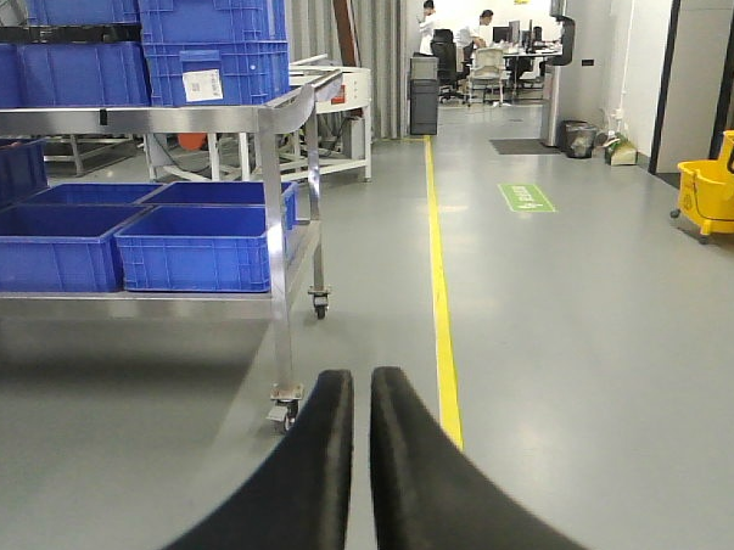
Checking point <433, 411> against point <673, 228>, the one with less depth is point <433, 411>.
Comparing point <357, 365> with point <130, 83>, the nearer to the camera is point <130, 83>.
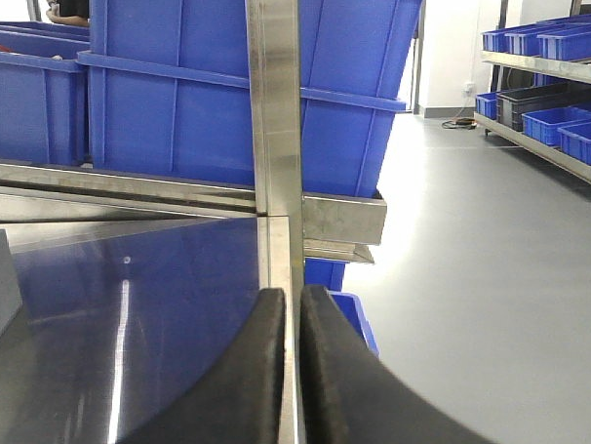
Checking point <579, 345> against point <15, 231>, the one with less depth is point <15, 231>.
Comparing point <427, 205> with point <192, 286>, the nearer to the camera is point <192, 286>.
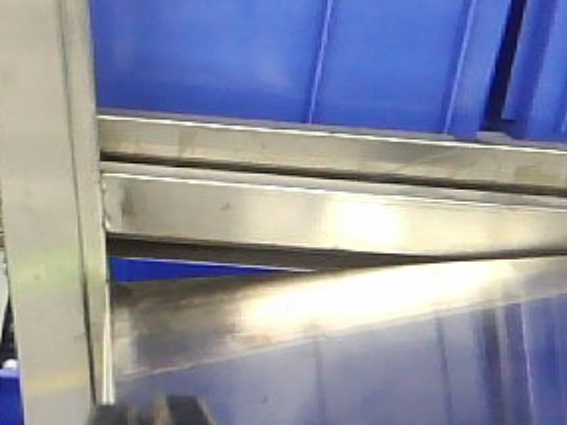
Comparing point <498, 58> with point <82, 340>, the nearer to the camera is point <82, 340>.
